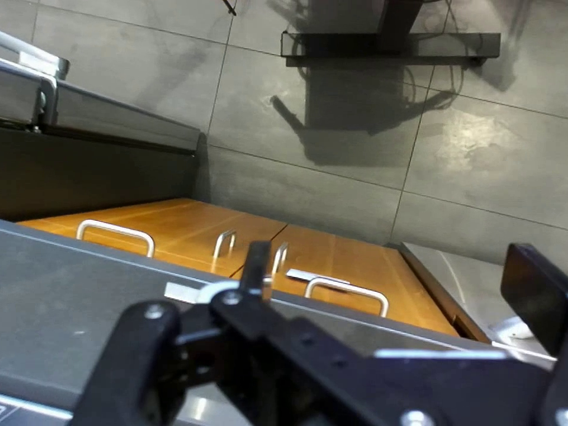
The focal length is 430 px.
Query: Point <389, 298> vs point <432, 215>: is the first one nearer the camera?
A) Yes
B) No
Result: A
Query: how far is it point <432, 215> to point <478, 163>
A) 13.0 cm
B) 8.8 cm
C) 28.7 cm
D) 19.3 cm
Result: D
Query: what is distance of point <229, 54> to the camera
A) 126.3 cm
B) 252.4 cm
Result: A
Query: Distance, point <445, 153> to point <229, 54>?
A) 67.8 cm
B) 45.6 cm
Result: A
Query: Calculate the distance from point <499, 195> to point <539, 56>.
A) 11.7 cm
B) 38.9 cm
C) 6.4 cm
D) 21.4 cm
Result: B
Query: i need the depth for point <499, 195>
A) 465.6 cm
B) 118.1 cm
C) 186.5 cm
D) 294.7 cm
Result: B
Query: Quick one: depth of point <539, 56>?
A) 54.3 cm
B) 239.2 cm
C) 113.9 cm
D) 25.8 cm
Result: C
